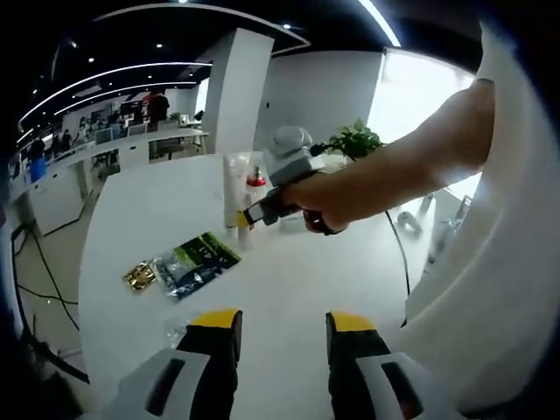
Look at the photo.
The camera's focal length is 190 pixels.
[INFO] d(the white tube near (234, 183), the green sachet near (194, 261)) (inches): 7
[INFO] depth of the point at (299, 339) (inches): 9
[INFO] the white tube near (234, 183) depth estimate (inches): 13
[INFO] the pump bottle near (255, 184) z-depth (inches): 14
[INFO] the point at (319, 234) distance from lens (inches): 19
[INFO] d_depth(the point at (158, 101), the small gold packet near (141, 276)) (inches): 91
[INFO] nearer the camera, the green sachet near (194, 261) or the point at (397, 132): green sachet near (194, 261)
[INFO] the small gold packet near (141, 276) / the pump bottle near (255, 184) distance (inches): 12
